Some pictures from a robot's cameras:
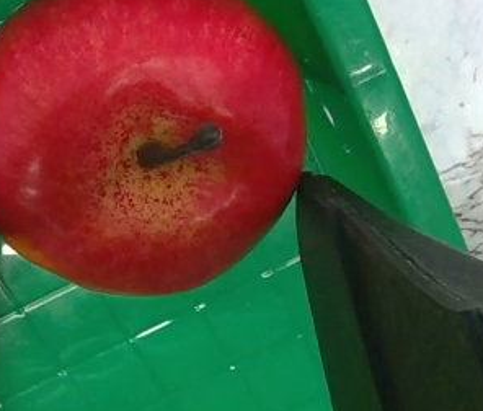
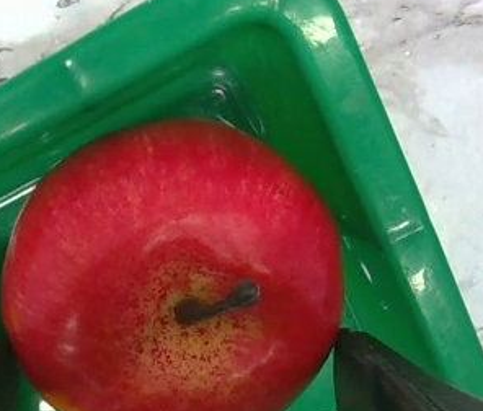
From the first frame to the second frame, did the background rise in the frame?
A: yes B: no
B
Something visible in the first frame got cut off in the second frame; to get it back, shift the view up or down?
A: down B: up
A
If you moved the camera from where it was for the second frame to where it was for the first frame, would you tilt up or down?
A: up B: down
B
